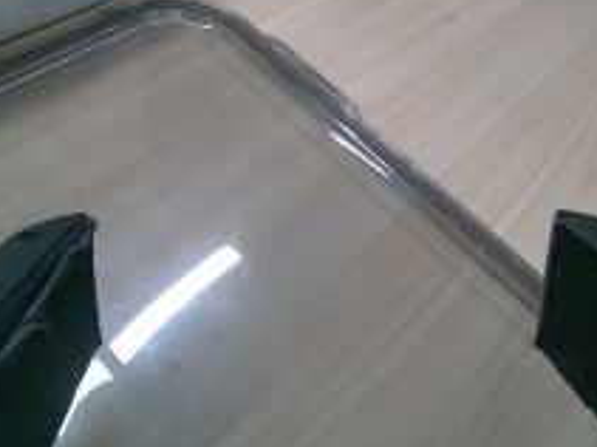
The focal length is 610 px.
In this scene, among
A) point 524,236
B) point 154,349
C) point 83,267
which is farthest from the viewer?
point 524,236

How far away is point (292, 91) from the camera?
195 mm

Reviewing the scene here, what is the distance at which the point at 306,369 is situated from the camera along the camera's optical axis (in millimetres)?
149

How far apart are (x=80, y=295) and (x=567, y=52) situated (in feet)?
0.744

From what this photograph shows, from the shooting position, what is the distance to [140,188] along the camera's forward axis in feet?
0.533

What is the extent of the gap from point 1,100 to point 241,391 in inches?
4.07

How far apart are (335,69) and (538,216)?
0.267 ft

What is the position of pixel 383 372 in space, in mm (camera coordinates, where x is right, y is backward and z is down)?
(21, -154, 37)

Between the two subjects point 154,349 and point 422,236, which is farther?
point 422,236

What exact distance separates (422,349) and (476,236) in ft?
0.141

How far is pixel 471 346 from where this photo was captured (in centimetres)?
16.5

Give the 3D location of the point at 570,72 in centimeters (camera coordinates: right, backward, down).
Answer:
(10.5, -24.3, -5.9)

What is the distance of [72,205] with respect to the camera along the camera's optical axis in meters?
0.154

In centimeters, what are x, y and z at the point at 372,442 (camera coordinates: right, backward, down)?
(1.7, -14.4, 5.1)

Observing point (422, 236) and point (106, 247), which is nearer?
point (106, 247)

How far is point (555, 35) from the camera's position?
253 mm

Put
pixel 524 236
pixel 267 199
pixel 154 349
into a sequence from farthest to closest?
pixel 524 236 → pixel 267 199 → pixel 154 349

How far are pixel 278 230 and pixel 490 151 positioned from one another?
84 mm

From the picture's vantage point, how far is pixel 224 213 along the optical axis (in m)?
0.166

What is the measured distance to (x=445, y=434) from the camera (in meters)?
0.150

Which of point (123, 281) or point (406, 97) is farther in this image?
point (406, 97)

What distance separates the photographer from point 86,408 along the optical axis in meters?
0.130
